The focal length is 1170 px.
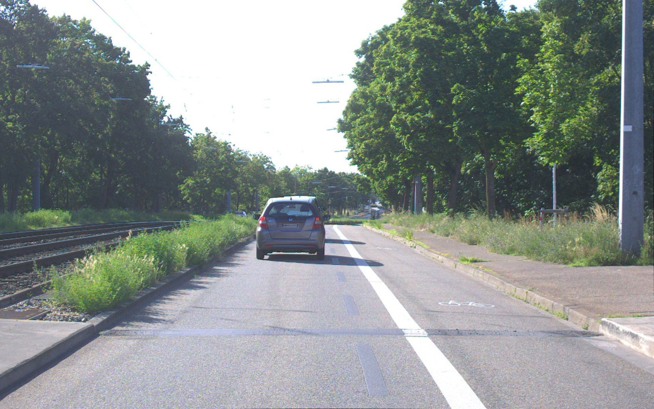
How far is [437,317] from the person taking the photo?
14.8m

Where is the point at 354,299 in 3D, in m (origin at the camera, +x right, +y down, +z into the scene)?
(0.43, 1.44, 17.11)

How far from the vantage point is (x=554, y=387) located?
9442 millimetres

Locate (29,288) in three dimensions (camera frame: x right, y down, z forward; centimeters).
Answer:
(-396, 118, 1566)

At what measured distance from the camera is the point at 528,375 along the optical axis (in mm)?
10068

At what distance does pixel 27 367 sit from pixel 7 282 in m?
7.48

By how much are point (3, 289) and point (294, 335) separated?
4772 mm

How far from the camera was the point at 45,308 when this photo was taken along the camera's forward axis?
45.8ft

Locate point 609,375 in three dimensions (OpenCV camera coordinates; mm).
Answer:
(2510, 1535, 10287)

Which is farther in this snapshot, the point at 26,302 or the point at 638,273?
the point at 638,273

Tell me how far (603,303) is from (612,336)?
271 centimetres

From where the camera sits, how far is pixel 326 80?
59.0 m

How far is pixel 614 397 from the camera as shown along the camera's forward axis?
909cm

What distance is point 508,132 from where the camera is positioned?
42165 mm

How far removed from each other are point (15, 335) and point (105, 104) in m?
61.6

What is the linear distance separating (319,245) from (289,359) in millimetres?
16726

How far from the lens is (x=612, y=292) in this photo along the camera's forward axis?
17223 mm

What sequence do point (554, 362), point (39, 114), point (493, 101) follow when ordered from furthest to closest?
point (39, 114) → point (493, 101) → point (554, 362)

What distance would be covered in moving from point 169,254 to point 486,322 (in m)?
6.80

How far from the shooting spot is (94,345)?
11.5 metres

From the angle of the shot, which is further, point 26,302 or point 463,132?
point 463,132

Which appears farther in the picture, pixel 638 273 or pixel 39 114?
pixel 39 114

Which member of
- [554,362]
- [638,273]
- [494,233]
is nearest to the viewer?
[554,362]
